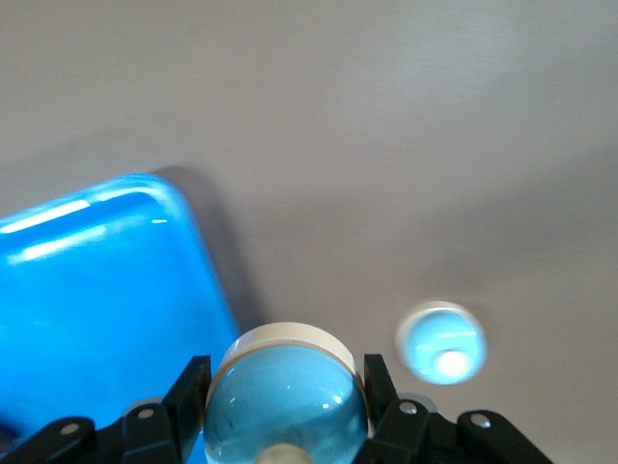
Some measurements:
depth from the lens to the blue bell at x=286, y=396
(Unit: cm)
About 12.2 cm
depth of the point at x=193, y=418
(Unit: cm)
About 13.0 cm
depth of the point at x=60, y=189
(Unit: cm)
About 31.1 cm
